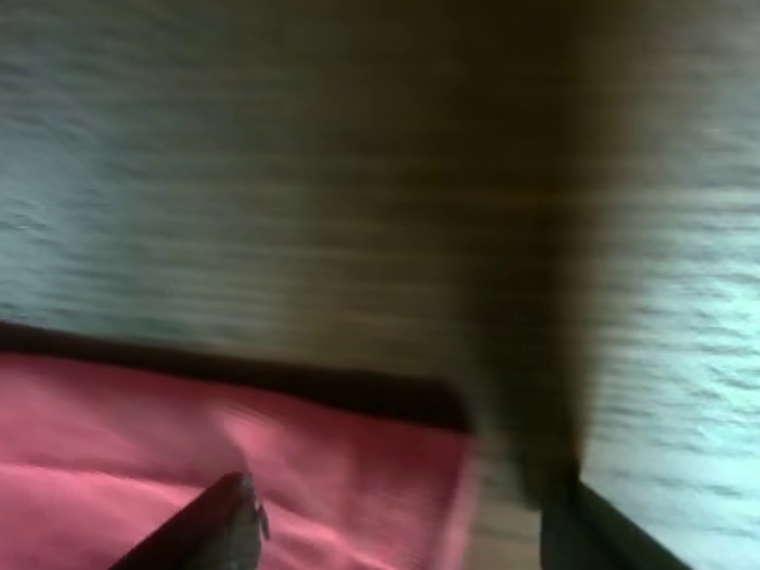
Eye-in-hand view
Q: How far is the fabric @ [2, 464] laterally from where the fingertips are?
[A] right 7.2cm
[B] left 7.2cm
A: B
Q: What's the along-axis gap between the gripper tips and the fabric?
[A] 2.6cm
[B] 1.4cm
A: B
